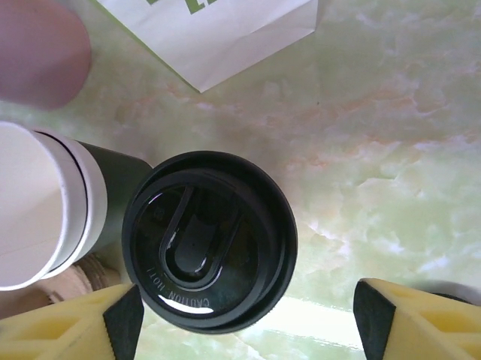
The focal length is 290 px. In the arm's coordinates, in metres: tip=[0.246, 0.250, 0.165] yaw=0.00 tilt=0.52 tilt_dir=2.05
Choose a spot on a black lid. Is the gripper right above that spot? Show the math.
Black lid: at (209, 236)
Going straight down, the gripper lands at: (266, 269)
Offset right in the image ≈ -0.024 m
Offset up in the image ≈ 0.013 m
Image right, in the arm's axes = (cos(yaw), sin(yaw)) = (cos(0.00), sin(0.00)) = (1.000, 0.000)
Image up, in the arm's axes = (-sin(yaw), cos(yaw)) = (0.000, 1.000)
Move = offset right × image right + offset up × image up = -0.024 × (1.000, 0.000) + 0.013 × (0.000, 1.000) = (-0.024, 0.013) m
Target = tip + move = (0.246, 0.250) + (-0.024, 0.013) = (0.222, 0.263) m
Length of the move = √((-0.024)² + 0.013²) = 0.027 m
Lined up (within 0.02 m)? 0.027 ≥ 0.02, so no
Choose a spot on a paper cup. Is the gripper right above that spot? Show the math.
Paper cup: at (42, 187)
Going straight down, the gripper lands at: (266, 269)
Offset right in the image ≈ -0.175 m
Offset up in the image ≈ 0.037 m
Image right, in the arm's axes = (cos(yaw), sin(yaw)) = (cos(0.00), sin(0.00)) = (1.000, 0.000)
Image up, in the arm's axes = (-sin(yaw), cos(yaw)) = (0.000, 1.000)
Move = offset right × image right + offset up × image up = -0.175 × (1.000, 0.000) + 0.037 × (0.000, 1.000) = (-0.175, 0.037) m
Target = tip + move = (0.246, 0.250) + (-0.175, 0.037) = (0.071, 0.287) m
Length of the move = √((-0.175)² + 0.037²) = 0.179 m
Lined up (within 0.02 m)? 0.179 ≥ 0.02, so no
